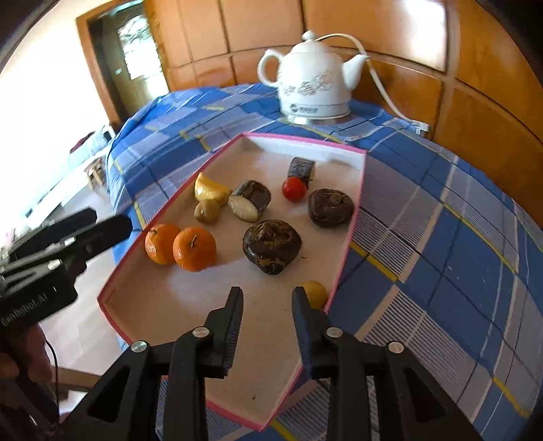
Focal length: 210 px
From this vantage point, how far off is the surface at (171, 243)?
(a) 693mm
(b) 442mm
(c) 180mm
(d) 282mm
c
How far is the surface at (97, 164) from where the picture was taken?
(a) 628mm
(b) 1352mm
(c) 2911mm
b
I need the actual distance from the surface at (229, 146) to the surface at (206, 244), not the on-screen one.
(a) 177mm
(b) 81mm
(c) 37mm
a
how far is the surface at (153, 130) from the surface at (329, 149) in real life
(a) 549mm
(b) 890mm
a
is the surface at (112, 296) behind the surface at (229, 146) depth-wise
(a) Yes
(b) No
b
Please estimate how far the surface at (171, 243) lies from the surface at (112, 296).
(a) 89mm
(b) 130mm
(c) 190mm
a
